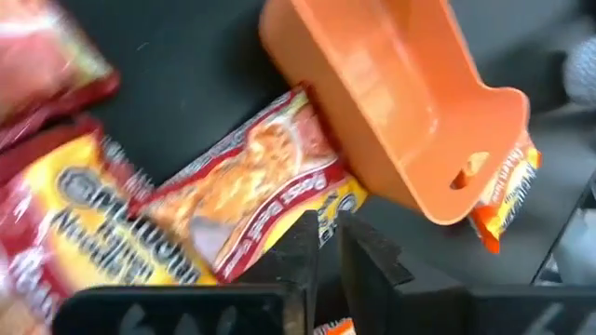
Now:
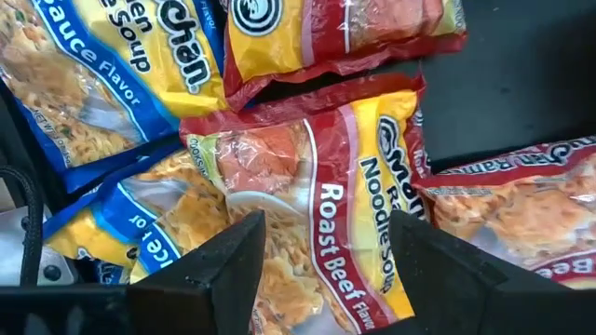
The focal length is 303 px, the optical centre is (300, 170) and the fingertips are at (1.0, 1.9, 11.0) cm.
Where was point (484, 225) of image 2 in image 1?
[193, 217]
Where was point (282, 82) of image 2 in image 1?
out of view
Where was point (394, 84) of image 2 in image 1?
[64, 136]
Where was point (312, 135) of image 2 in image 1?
out of view
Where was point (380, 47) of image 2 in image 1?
[35, 109]
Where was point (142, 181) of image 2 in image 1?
out of view
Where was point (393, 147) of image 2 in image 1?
[97, 187]
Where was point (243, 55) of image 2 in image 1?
out of view
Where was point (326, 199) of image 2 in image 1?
[22, 273]
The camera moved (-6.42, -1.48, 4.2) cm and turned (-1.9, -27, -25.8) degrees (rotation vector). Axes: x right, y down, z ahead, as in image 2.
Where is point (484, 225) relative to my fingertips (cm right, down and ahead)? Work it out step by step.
Match in image 1: (193, 217)
Lens distortion: small
Corrected for the turn = (193, 217) rotated by (1.9, 27, 25.8) degrees = (329, 187)
Disparity in x = 329 - 484 = -155 px
Pixels from centre = 329 - 300 = 29 px
Depth = (focal length * move right - pixels from centre * move ahead) / disparity = (303 * (-6.42) - 29 * 4.2) / (-155) = (-1945.26 - 121.8) / (-155) = -2067.06 / (-155) = 13.3 cm
Right of the camera = (x - centre x) * depth / focal length = (484 - 300) * 13.3 / 303 = 8.1 cm
Down from the camera = (y - centre y) * depth / focal length = (225 - 170) * 13.3 / 303 = 2.4 cm
From the fingertips = (right, down, depth) - fingertips = (8.1, 2.4, 13.3) - (1.0, 1.9, 11.0) = (7.1, 0.5, 2.3) cm
Is that point where the fingertips would close? no
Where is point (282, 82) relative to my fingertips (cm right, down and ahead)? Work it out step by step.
Match in image 1: out of view, so can't triangulate
Estimated depth ~ 15.0 cm
Right of the camera = (x - centre x) * depth / focal length = (282 - 300) * 15.0 / 303 = -0.9 cm
Down from the camera = (y - centre y) * depth / focal length = (82 - 170) * 15.0 / 303 = -4.4 cm
From the fingertips = (right, down, depth) - fingertips = (-0.9, -4.4, 15.0) - (1.0, 1.9, 11.0) = (-1.9, -6.3, 4.0) cm
Is that point where the fingertips would close? no
